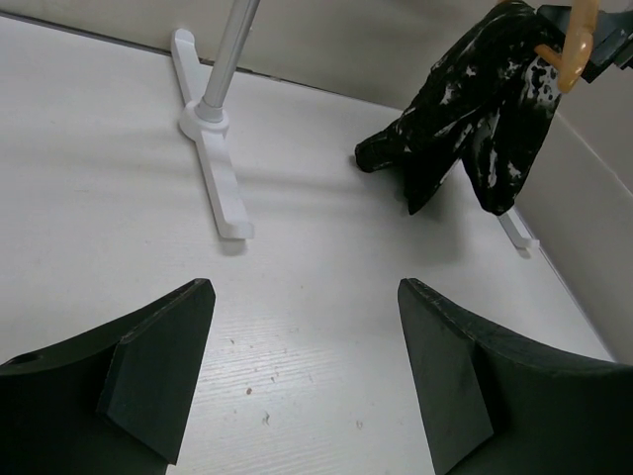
How far is the point near (476, 119) from me, looking through this camera (cm)? Use a full sentence.
=> Looking through the camera, the point near (476, 119) is about 49.4 centimeters away.
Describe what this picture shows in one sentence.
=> A black cloth with pale markings hangs bunched up over a white surface, near a white stand with a metallic pole, with two dark gripper fingers in the foreground.
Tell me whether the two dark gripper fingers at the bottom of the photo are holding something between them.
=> No, there is nothing between the two fingers.
Tell me the distance from the viewpoint to the bare table near (316, 327). Report lengths in cm. Use a full sentence.
=> The photo places the bare table near (316, 327) at a depth of 40.0 centimeters.
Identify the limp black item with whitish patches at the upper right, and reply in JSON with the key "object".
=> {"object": "piece of patterned fabric"}
